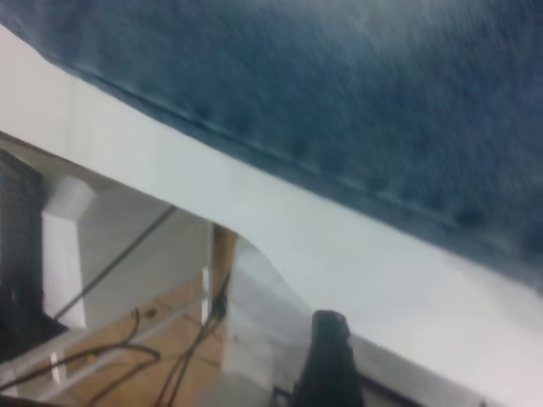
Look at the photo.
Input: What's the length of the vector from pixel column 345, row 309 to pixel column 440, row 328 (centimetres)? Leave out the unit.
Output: 4.3
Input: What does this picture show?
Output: It is a blurry, tilted close-up of blue fabric on a white surface, with dark cables and other things visible below the surface's edge.
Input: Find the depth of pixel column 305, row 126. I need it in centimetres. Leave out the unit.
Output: 21.9
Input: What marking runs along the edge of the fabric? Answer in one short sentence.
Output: A stitched seam with a row of darker, puckered spots runs along it.
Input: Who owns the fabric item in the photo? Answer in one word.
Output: Unknown
